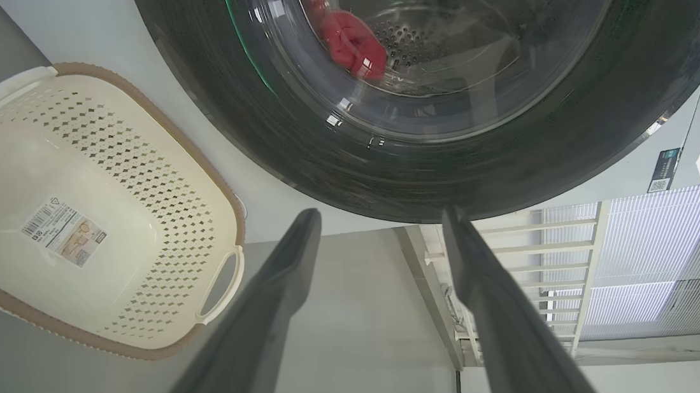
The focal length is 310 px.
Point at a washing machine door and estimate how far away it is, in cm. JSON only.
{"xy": [418, 179], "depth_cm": 35.5}
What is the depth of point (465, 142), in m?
0.335
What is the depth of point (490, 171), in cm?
33.7
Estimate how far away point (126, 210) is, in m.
0.429
